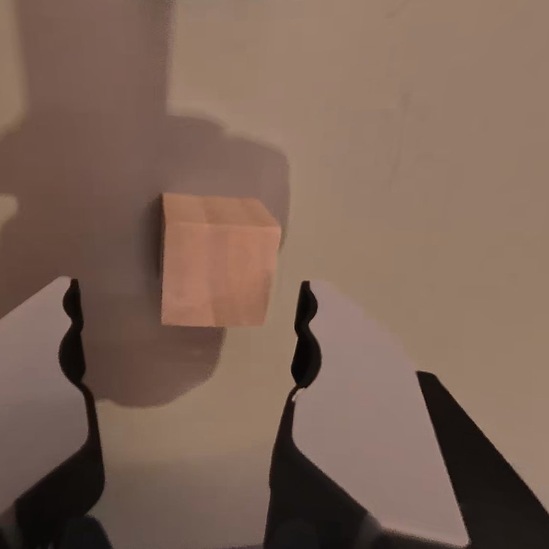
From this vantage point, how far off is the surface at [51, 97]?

From the viewpoint of this photo, the surface at [51, 97] is 138 mm away.

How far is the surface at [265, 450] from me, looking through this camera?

Along the camera's viewing axis, the surface at [265, 450] is 240 mm out.

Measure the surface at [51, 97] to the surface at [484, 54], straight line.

The direct distance between the surface at [51, 97] and the surface at [484, 54] works out to 159 mm.

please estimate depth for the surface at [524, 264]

Along the camera's viewing axis, the surface at [524, 264] is 227 mm out.

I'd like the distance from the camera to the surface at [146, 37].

The surface at [146, 37] has a depth from the camera of 141 mm.

